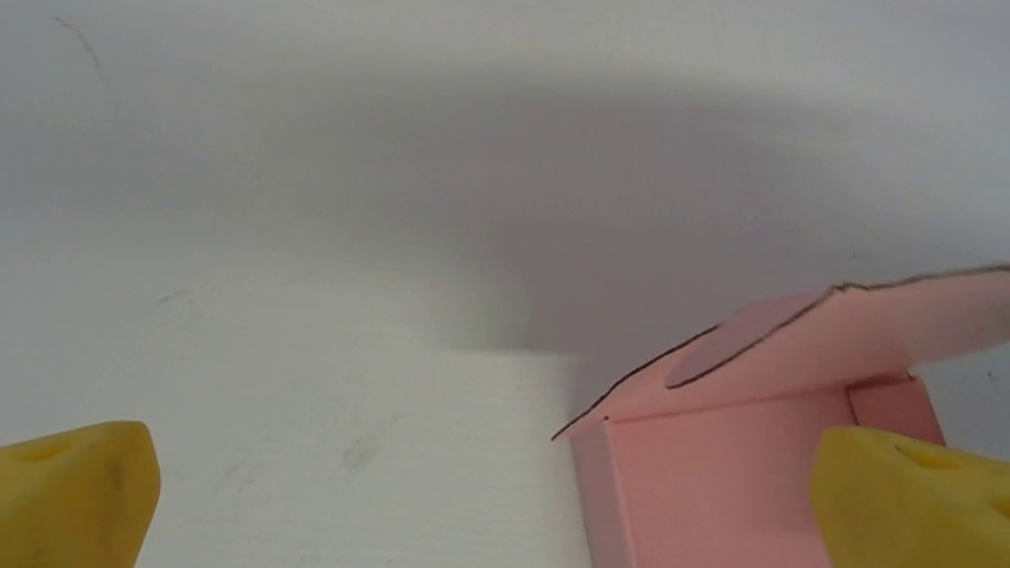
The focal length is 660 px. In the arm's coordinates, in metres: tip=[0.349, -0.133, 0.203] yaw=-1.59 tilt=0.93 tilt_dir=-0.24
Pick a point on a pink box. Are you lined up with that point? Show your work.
Pink box: at (694, 452)
Going straight down, the gripper lands at: (354, 496)
Gap right in the picture ~ 0.152 m
Gap up in the picture ~ 0.019 m
Picture right, in the arm's axes = (cos(yaw), sin(yaw)) = (cos(-1.59), sin(-1.59)) = (-0.019, -1.000)
Picture up, in the arm's axes = (-sin(yaw), cos(yaw)) = (1.000, -0.019)
Move = gap right * picture right + gap up * picture up = 0.152 * (-0.019, -1.000) + 0.019 * (1.000, -0.019) = (0.016, -0.152) m
Goal = tip + move = (0.349, -0.133) + (0.016, -0.152) = (0.365, -0.285) m
Length of the move = sqrt(0.016**2 + (-0.152)**2) = 0.153 m
Lined up (within 0.02 m)? 0.153 >= 0.02, so no
